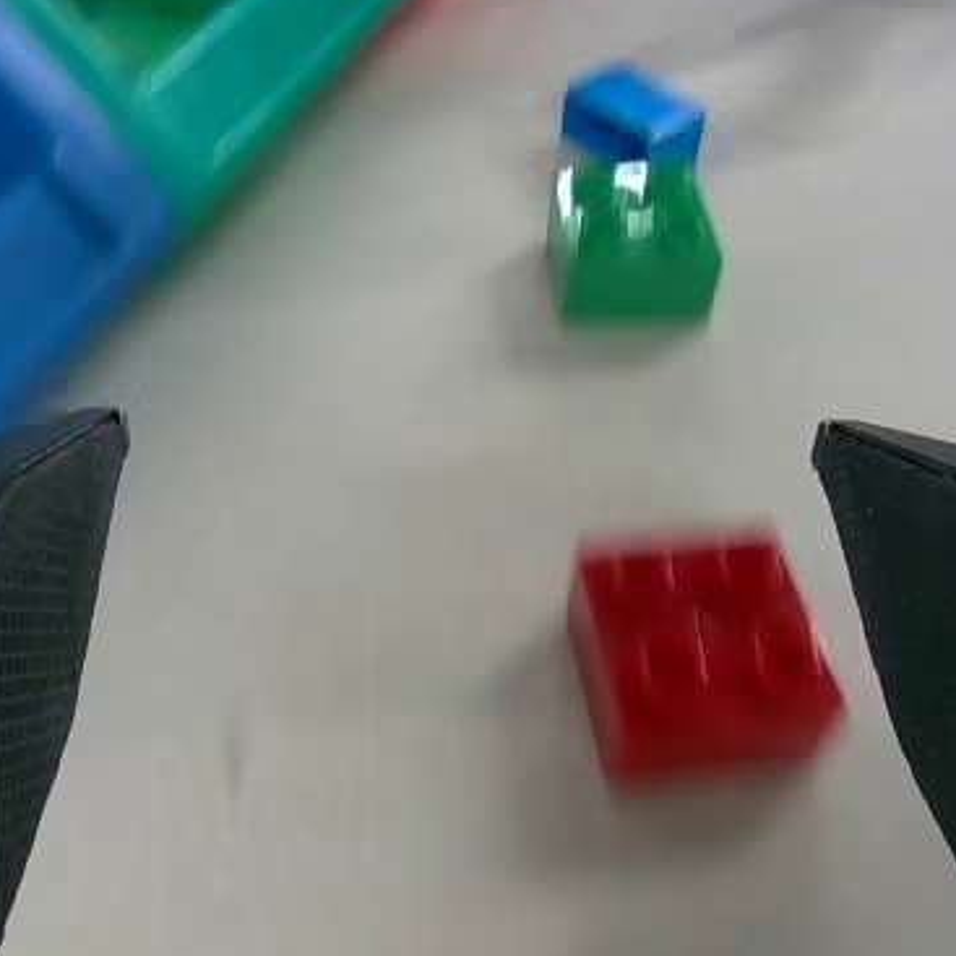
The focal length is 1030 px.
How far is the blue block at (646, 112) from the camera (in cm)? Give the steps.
True size: about 3.5 cm
Edges: (564, 109), (704, 115)
Size in pixels = sqrt((704 - 564)^2 + (115 - 109)^2) = 140 px
Depth = focal length * true size / size in pixels = 1030 * 3.5 / 140 = 25.8 cm
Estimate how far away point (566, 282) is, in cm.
21.6
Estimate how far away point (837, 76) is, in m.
0.278
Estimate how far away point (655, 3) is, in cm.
31.3
